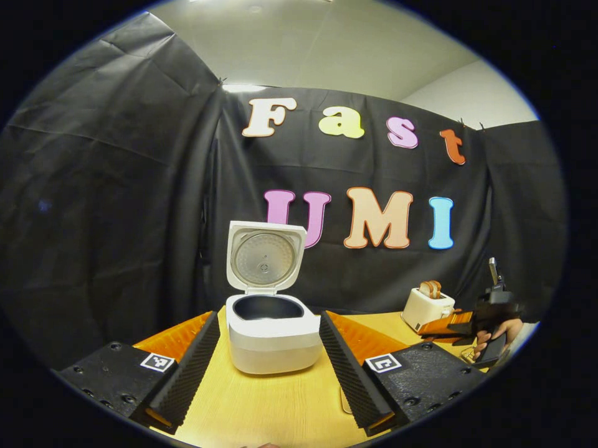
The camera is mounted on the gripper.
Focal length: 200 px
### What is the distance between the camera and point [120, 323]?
31.3cm

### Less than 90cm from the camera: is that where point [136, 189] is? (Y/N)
Y

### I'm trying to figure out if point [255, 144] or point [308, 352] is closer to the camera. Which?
point [308, 352]

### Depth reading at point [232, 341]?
34.6cm

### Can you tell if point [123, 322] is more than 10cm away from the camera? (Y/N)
Y

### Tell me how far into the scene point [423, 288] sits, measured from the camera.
61.1cm

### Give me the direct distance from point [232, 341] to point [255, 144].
94.1cm

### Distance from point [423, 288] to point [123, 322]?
100.7cm

